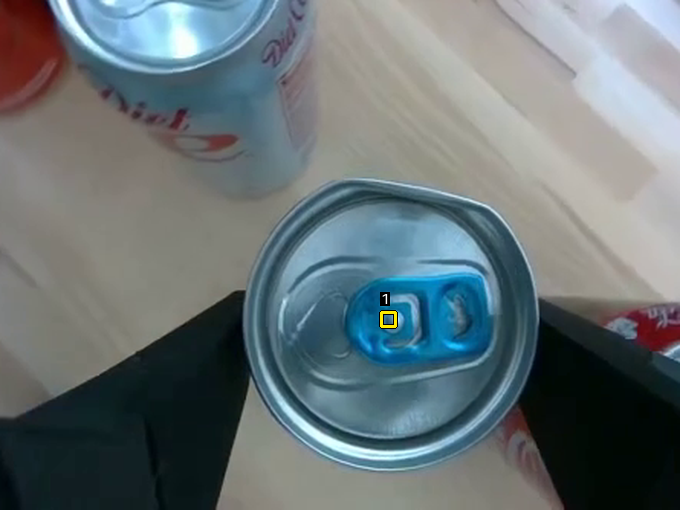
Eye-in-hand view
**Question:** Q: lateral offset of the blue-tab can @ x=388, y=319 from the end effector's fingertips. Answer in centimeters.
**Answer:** 0.3 centimeters to the left

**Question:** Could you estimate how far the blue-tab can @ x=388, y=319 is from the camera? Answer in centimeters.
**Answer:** 8.5 centimeters

